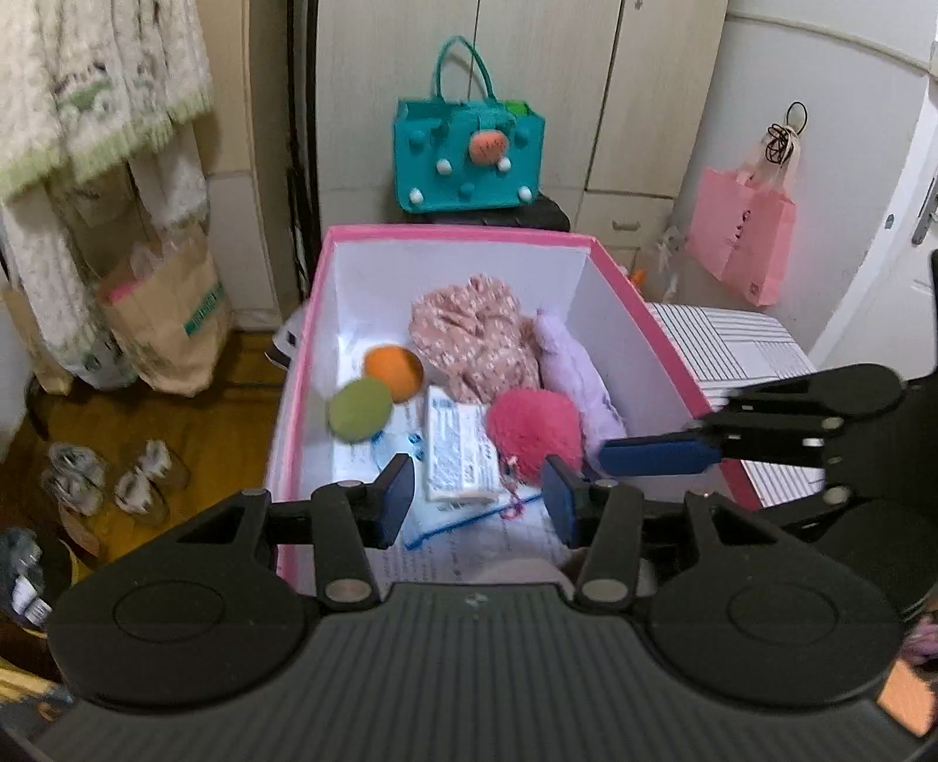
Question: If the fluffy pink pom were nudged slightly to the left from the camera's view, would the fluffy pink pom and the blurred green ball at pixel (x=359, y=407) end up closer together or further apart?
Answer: closer together

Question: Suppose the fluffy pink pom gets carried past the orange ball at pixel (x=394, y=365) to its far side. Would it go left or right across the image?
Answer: left

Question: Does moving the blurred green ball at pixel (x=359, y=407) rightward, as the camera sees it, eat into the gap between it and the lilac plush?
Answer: yes

